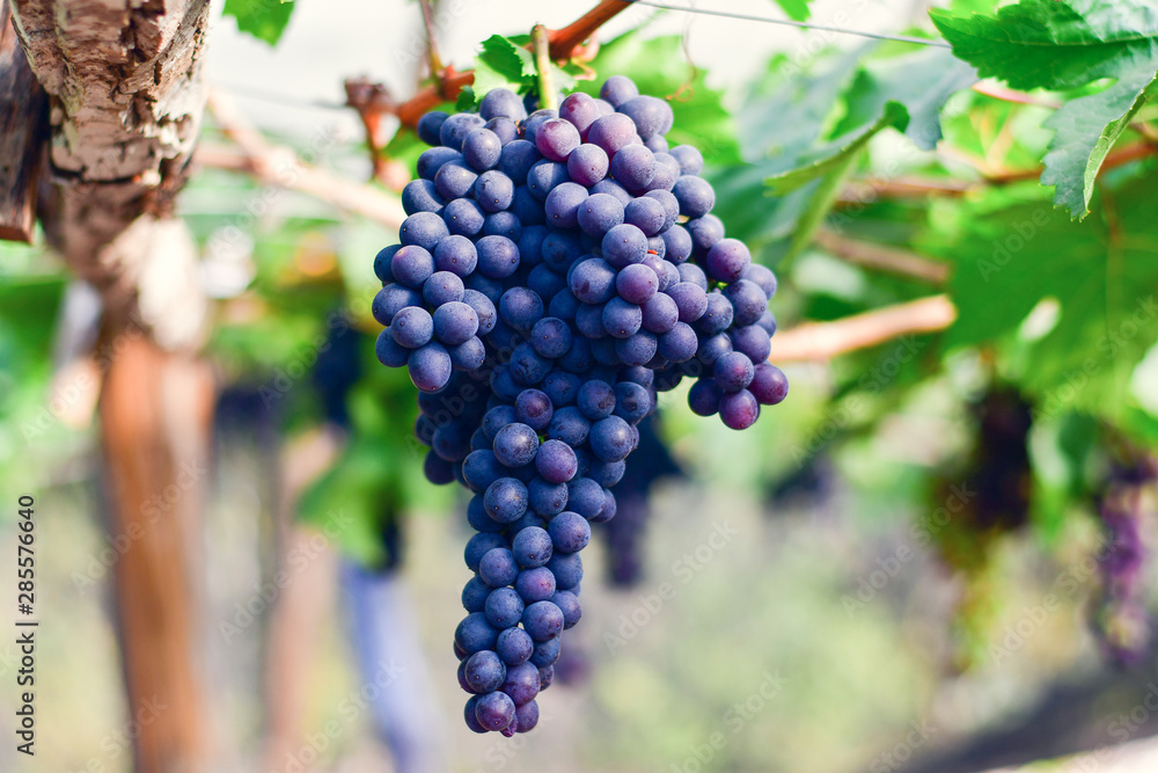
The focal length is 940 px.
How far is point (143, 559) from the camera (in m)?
0.70
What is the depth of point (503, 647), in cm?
29.7
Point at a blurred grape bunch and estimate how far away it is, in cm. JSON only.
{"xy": [983, 509], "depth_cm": 74.5}
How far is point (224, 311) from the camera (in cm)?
75.9
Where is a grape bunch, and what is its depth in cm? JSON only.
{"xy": [558, 344], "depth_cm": 31.1}
